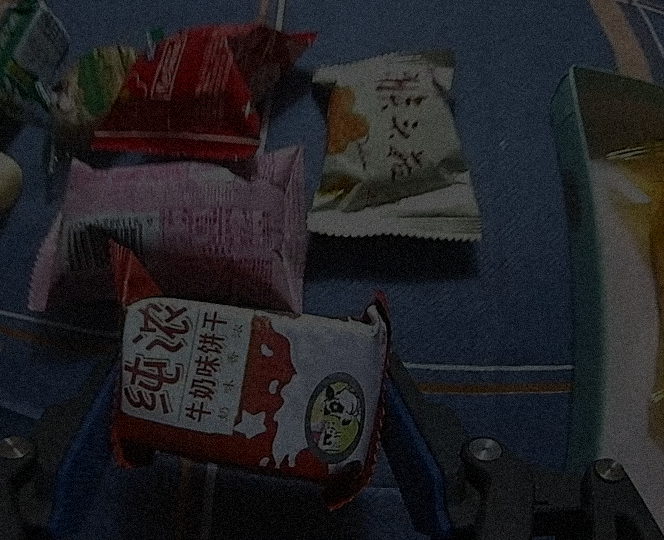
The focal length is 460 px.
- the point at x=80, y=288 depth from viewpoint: 150 mm
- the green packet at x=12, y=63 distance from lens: 169 mm
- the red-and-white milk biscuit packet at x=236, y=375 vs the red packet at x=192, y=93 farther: the red packet
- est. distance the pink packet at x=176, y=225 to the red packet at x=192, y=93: 50 mm
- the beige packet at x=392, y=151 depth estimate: 170 mm
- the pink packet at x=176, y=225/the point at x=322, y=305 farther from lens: the point at x=322, y=305
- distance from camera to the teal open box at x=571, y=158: 168 mm
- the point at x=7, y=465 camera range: 59 mm
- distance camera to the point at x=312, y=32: 191 mm
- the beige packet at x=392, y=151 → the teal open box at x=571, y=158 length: 79 mm
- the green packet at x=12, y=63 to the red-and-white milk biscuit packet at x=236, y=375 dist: 197 mm
